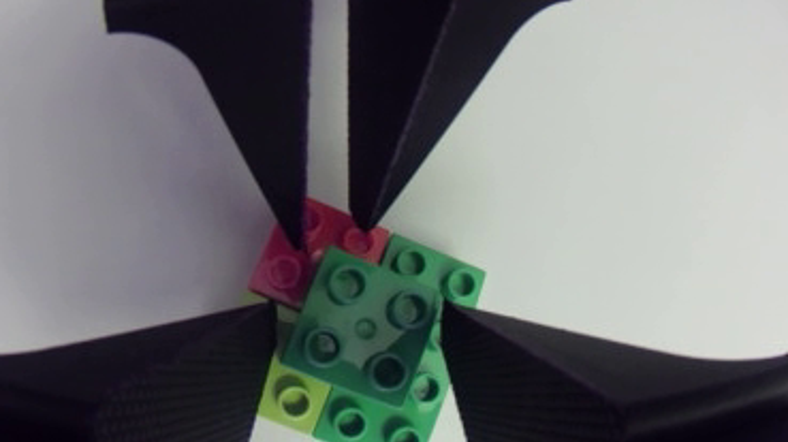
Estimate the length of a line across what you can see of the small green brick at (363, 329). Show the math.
Actual size ≈ 3.7 cm
Endpoints: (340, 387), (387, 272)
Apparent size = √((387 - 340)² + (387 - 272)²) = 124 px
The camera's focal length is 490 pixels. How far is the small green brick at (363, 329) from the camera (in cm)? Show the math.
Distance from the camera = focal length · actual size / apparent size = 490 · 3.7 / 124 = 14.6 cm
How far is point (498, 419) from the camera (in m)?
0.09
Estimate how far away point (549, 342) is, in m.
0.09
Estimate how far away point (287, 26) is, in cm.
7.2
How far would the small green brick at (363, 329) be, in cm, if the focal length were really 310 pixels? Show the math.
Distance from the camera = focal length · actual size / apparent size = 310 · 3.7 / 124 = 9.2 cm
